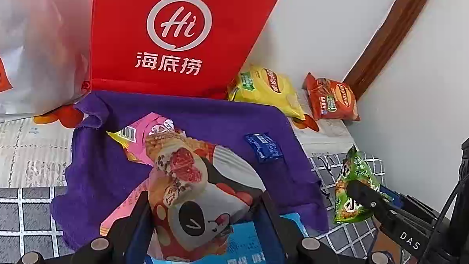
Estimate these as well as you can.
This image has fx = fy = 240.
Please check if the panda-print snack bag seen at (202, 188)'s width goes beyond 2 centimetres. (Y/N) Y
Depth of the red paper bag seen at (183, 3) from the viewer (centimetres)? 26.5 centimetres.
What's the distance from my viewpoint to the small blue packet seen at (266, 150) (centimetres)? 38.3 centimetres.
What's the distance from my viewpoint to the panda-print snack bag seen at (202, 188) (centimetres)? About 9.3 centimetres from the camera.
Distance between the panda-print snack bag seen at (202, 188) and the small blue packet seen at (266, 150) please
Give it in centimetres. roughly 30.7 centimetres
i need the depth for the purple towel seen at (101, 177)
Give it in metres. 0.271 metres.
